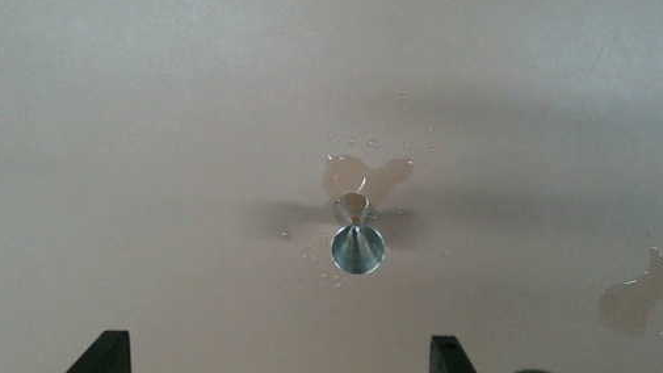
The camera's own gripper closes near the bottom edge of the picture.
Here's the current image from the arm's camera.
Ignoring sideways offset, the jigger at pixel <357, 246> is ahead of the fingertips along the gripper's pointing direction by 29.0 centimetres.
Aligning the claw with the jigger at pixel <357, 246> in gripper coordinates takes 5.0 centimetres to the right and 3.3 centimetres down.
